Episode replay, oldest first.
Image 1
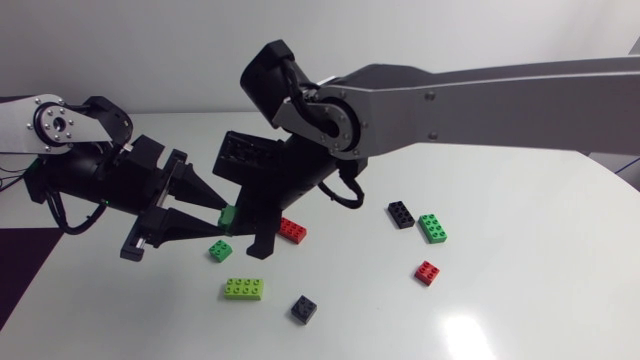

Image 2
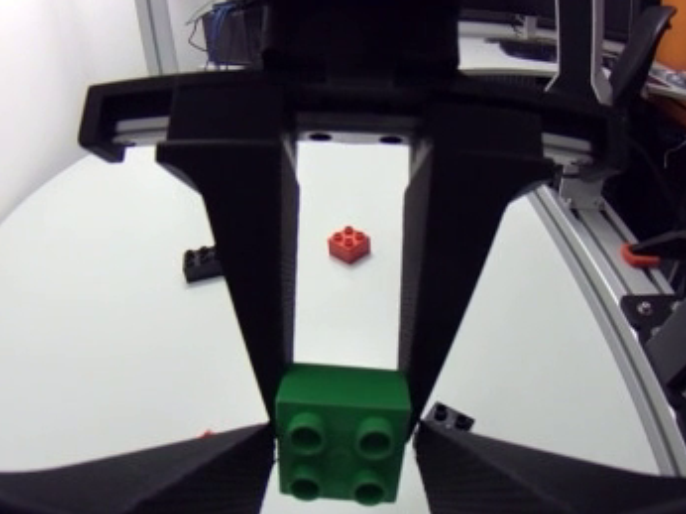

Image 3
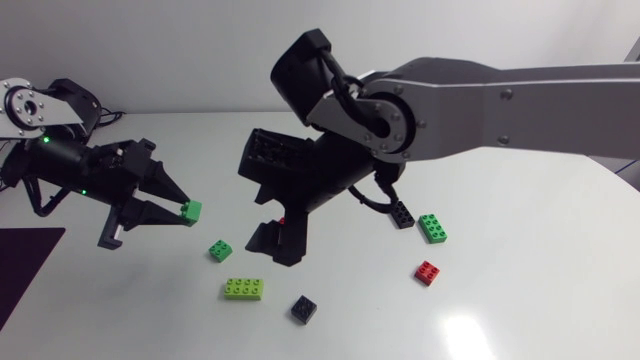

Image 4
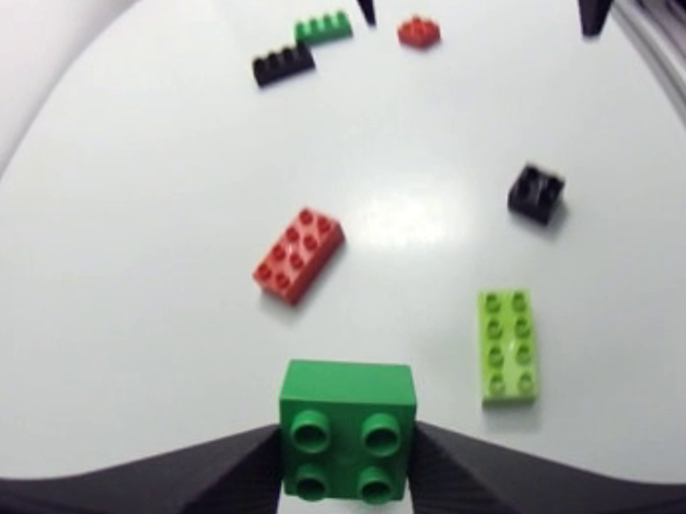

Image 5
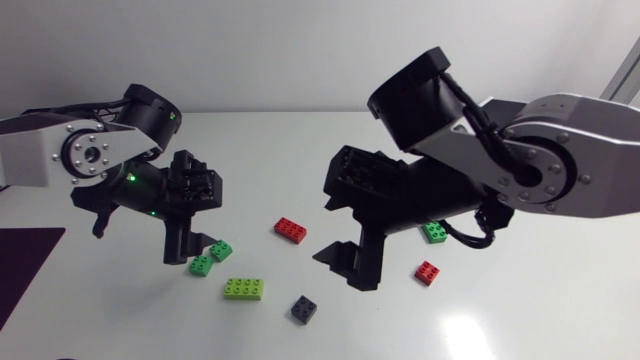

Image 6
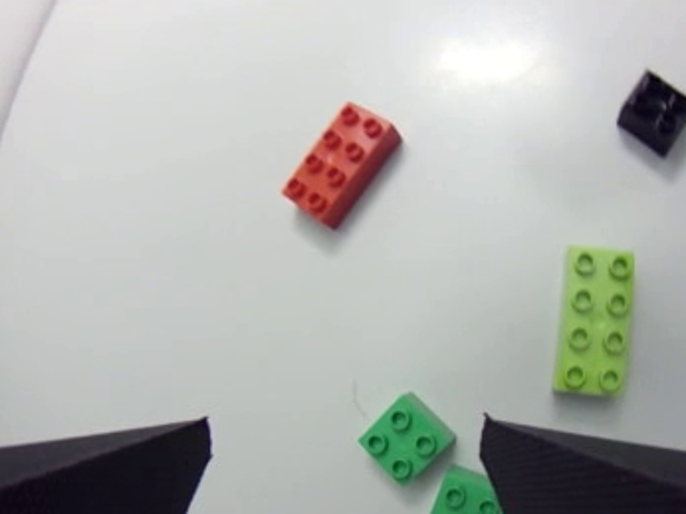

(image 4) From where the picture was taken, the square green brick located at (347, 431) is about 0.10 m away.
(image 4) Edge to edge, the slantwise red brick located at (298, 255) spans 0.04 m.
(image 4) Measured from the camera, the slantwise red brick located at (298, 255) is 0.29 m away.
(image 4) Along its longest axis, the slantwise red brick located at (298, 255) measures 0.07 m.
